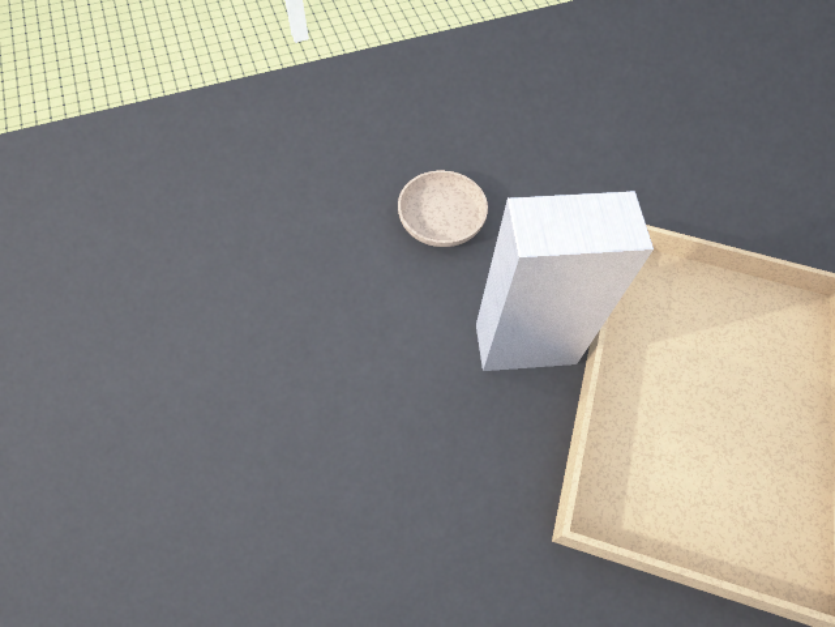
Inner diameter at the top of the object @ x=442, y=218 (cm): 7.6 centimeters
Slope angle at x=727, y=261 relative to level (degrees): 89°
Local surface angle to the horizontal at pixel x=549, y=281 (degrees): 90°
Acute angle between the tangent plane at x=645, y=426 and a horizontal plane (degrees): 0°
